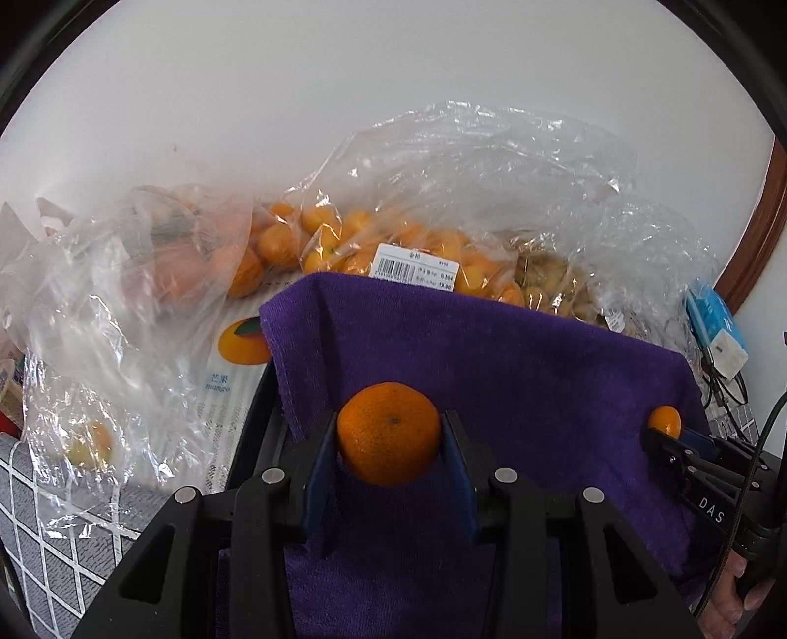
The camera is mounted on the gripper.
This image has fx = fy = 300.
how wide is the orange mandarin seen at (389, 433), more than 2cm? Yes.
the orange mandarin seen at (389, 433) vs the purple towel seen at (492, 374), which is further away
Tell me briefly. The farther one is the purple towel.
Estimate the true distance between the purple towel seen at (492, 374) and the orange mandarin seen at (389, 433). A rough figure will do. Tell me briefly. Somewhere around 10cm.
